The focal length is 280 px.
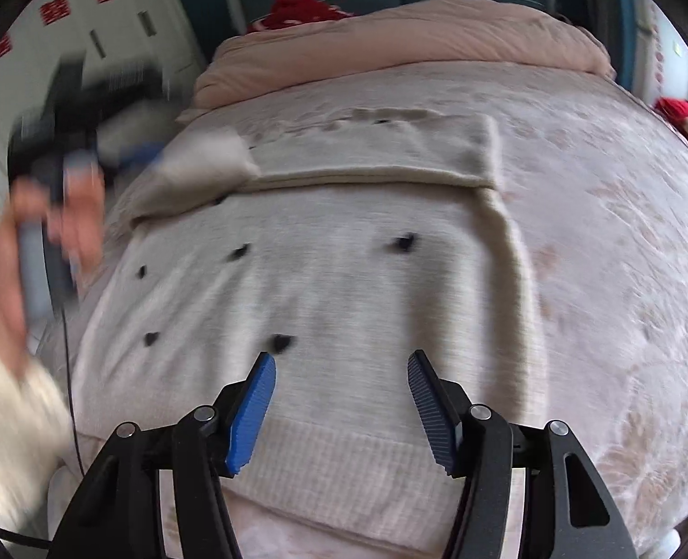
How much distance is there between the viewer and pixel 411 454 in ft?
0.426

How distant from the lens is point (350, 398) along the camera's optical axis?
0.521ft

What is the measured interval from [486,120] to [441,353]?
0.379 meters

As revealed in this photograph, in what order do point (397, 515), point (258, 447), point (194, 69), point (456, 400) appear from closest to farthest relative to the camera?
point (456, 400) < point (397, 515) < point (258, 447) < point (194, 69)

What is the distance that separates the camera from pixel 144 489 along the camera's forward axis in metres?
0.045

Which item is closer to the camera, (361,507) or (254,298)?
(361,507)

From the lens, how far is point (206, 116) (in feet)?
2.395

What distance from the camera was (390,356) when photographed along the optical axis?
0.558 feet

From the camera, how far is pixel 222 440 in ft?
0.219

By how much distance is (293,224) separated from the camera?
10.64 inches

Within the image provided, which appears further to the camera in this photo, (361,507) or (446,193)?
(446,193)

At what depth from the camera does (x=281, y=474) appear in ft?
0.443

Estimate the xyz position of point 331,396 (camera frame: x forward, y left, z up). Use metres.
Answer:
(0.162, 0.008, -0.071)

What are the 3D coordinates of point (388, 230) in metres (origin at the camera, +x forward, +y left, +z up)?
(0.237, -0.038, 0.042)

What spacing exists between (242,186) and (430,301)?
11.07 inches

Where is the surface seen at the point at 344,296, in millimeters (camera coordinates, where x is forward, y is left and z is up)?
(206, -1, -12)

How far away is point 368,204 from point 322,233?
54 mm

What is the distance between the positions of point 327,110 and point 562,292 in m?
0.499

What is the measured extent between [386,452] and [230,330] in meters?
0.146

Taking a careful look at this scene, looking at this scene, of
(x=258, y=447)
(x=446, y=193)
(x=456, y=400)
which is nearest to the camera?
(x=456, y=400)

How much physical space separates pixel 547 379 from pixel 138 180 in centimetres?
83.3

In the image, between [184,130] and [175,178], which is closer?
[175,178]

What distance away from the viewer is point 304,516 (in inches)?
4.80
